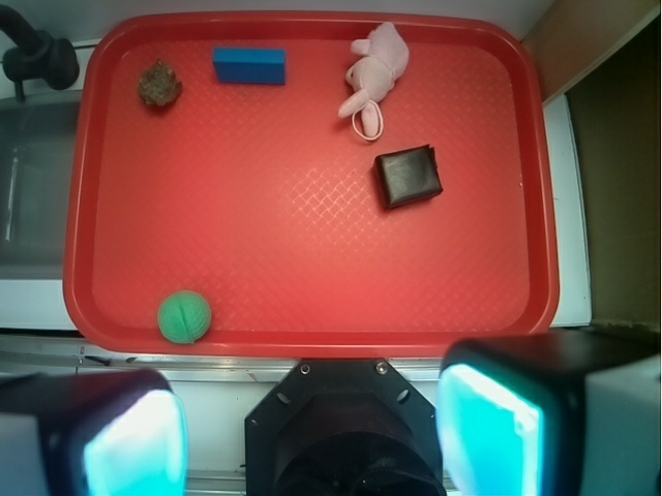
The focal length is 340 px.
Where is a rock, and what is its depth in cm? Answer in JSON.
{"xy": [160, 84], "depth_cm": 30.5}
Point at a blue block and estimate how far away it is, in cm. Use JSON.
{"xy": [249, 65], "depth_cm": 30.7}
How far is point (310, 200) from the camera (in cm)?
31.8
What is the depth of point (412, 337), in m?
0.302
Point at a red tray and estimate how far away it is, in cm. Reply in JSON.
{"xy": [309, 269], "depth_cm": 31.3}
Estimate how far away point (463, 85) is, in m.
0.331
